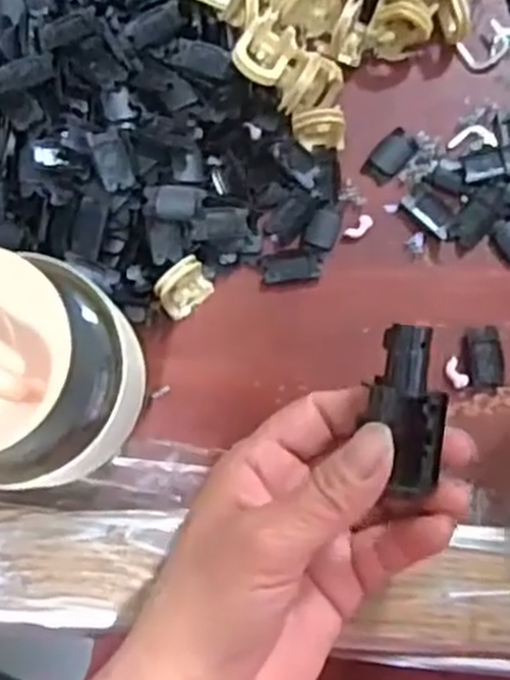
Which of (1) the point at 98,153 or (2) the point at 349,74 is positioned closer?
(1) the point at 98,153

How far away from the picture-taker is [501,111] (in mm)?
337

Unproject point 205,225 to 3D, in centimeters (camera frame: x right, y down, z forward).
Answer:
(-2.1, -4.7, 32.2)

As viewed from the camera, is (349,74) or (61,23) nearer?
(61,23)

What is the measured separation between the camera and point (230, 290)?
328 mm

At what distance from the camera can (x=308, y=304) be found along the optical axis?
1.079 feet

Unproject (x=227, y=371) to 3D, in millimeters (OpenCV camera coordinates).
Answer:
(-12, 12, 326)

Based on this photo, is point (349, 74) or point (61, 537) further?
point (349, 74)

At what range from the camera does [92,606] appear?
0.987 feet

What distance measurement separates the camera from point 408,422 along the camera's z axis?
259 mm

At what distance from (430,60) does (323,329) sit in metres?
0.126

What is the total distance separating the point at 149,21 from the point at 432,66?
0.122 m

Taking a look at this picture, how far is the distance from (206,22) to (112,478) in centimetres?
18.9

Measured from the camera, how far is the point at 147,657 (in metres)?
0.241

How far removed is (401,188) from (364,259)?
3.4 centimetres

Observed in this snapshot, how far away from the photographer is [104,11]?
12.40 inches

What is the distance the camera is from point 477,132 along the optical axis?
336 mm

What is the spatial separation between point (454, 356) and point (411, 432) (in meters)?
0.074

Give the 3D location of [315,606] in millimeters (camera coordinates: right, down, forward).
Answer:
(20, 88, 268)

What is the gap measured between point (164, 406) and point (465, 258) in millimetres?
138

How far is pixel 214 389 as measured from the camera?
12.82 inches
